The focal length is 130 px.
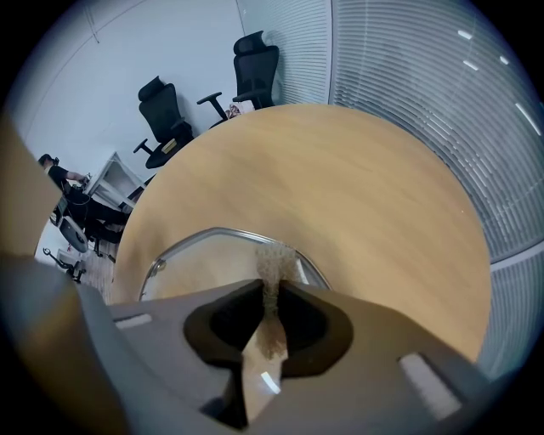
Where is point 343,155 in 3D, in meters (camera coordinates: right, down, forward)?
(0.146, -0.124, 0.231)

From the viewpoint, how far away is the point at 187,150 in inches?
12.45

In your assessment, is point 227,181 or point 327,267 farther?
point 227,181

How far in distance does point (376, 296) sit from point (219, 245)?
0.22m

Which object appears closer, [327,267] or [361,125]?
[327,267]

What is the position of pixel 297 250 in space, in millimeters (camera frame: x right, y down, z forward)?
(32, 43, 158)

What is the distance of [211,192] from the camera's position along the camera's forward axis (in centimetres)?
22.2

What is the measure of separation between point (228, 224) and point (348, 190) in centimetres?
19.9

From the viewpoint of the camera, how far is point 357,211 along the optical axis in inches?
6.84

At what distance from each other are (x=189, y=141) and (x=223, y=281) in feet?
5.06

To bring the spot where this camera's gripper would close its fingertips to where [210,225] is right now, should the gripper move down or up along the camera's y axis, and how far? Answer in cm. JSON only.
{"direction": "up", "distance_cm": 3.8}

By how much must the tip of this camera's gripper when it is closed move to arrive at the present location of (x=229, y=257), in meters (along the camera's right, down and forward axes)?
(-0.050, 0.002, 0.054)

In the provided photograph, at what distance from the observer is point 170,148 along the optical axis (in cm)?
97.0

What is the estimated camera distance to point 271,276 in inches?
3.89

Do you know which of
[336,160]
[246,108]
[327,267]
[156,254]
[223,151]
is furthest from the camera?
[246,108]

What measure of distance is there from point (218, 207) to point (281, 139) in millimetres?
211

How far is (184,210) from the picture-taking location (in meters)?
0.21

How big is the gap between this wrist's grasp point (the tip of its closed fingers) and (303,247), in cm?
7.1

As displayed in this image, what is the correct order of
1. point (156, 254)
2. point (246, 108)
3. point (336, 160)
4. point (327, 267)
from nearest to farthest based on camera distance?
point (327, 267)
point (156, 254)
point (336, 160)
point (246, 108)

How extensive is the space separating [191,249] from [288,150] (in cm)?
25.5

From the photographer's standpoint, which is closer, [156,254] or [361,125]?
[156,254]

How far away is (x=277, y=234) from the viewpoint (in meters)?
0.17

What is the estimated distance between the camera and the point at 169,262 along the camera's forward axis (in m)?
0.16

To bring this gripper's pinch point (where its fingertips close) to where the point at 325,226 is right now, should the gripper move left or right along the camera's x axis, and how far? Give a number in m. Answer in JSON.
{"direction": "right", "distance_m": 0.080}

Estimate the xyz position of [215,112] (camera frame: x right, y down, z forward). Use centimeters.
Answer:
(-74.4, -134.1, 131.9)

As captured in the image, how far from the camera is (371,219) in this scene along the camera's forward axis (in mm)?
165

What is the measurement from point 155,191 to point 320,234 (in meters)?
0.38
